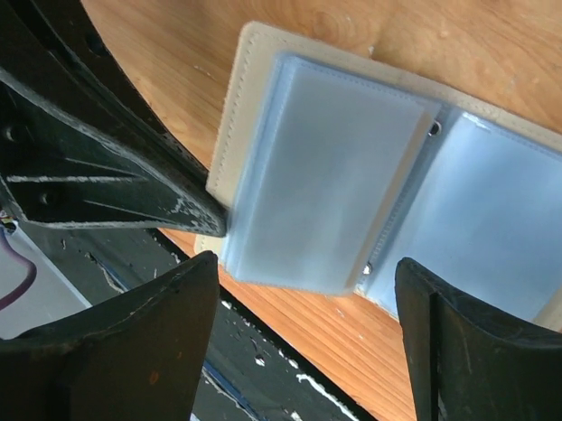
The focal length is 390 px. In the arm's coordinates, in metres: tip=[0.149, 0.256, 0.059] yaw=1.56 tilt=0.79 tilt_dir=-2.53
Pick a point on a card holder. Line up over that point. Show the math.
Card holder: at (486, 198)
Going straight down, the gripper lands at: (322, 251)
Offset right in the image ≈ 0.056 m
Offset up in the image ≈ 0.023 m
Image right, in the arm's axes = (cos(yaw), sin(yaw)) = (cos(1.56), sin(1.56)) = (0.011, 1.000)
Image up, in the arm's axes = (-sin(yaw), cos(yaw)) = (-1.000, 0.011)
Move = offset right * image right + offset up * image up = 0.056 * (0.011, 1.000) + 0.023 * (-1.000, 0.011) = (-0.022, 0.056) m
Goal = tip + move = (0.149, 0.256) + (-0.022, 0.056) = (0.127, 0.312) m
Length of the move = sqrt((-0.022)^2 + 0.056^2) = 0.060 m
Lined up before moving (within 0.02 m)? 0.060 >= 0.02, so no
